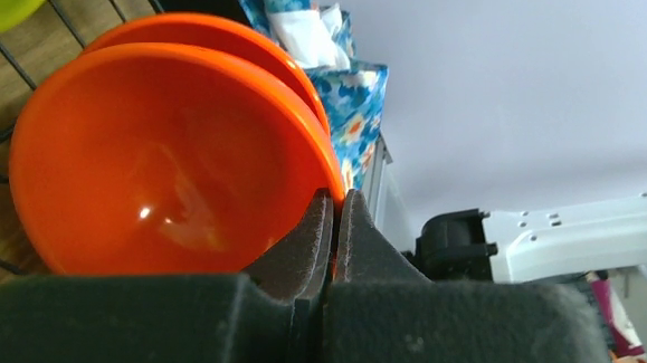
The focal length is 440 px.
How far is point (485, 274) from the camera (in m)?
0.404
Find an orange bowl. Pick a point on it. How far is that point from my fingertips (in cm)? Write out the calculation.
Where the fingertips would meet: at (341, 201), depth ~ 14.9 cm
Orange bowl: at (164, 158), depth ~ 17.9 cm
Forward = object depth - fingertip depth = 17.9 - 14.9 = 3.0 cm
Right of the fingertips ~ -7.4 cm
Down from the fingertips ~ -1.4 cm
Distance = sqrt(forward**2 + right**2 + down**2) = sqrt(3.0**2 + (-7.4)**2 + (-1.4)**2) = 8.1 cm
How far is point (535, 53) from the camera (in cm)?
62.4
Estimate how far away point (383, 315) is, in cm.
3.2
